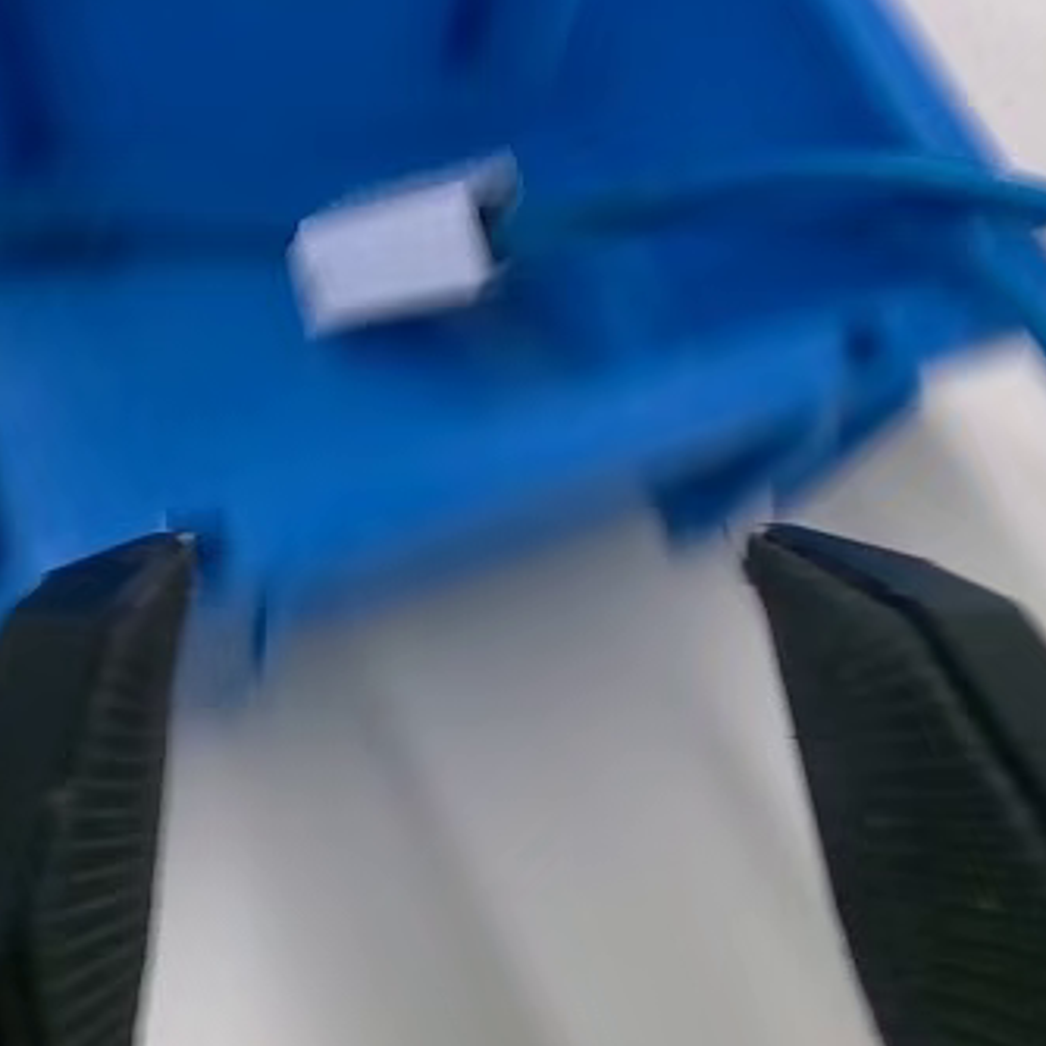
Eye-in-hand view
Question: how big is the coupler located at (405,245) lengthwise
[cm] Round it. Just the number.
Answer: 3

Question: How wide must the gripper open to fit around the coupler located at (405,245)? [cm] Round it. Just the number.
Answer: 2

